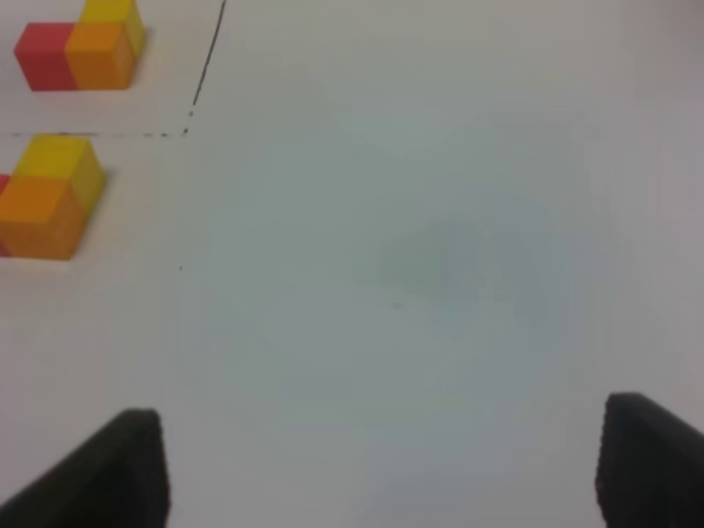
Work out how far pixel (264, 230) is from the camera's viewpoint.
A) 47 cm
B) 23 cm
A
From this vantage point, how far off is pixel (537, 145)?
A) 52 cm
B) 24 cm
A
From where this photo was taken, how far away is pixel (87, 73)?
A) 7 cm
B) 13 cm
C) 27 cm
D) 54 cm
D
